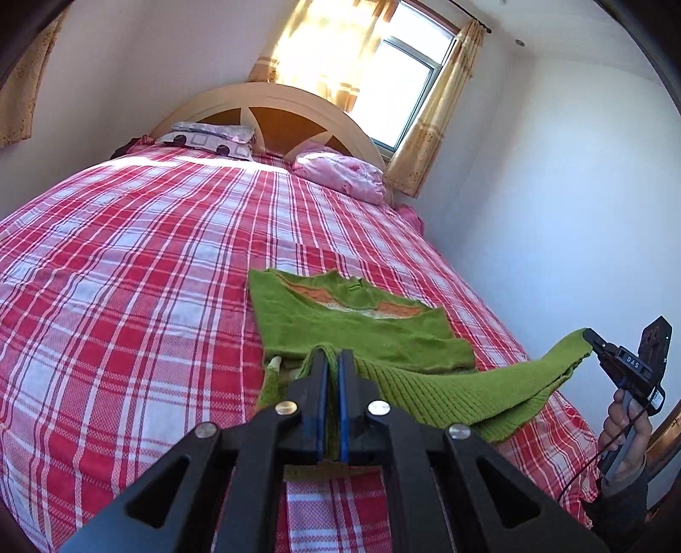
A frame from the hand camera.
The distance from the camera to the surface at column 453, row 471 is 5.1 centimetres.
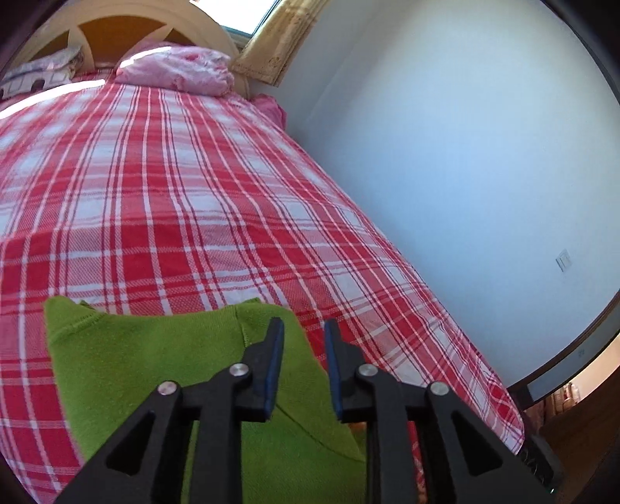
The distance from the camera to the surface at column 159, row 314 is 18.7 centimetres.
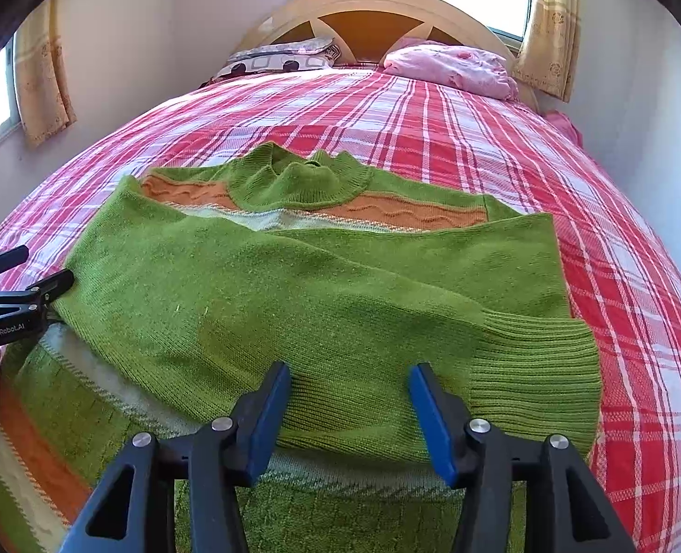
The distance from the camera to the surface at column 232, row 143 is 33.0 centimetres.
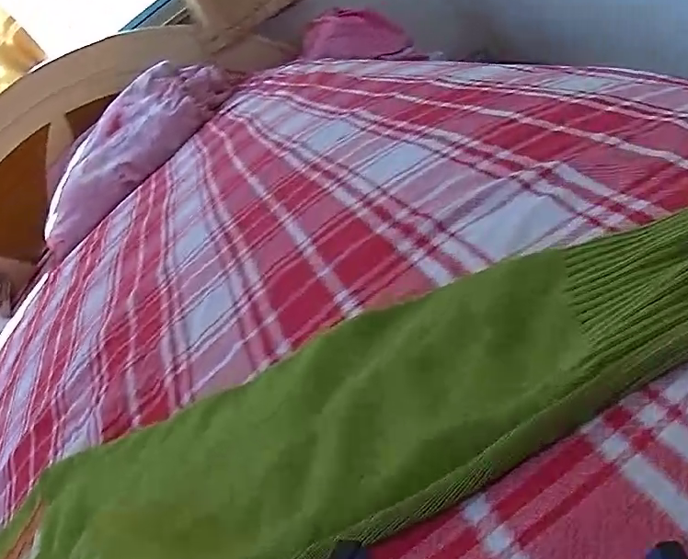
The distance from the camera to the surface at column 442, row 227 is 29.6 centimetres.
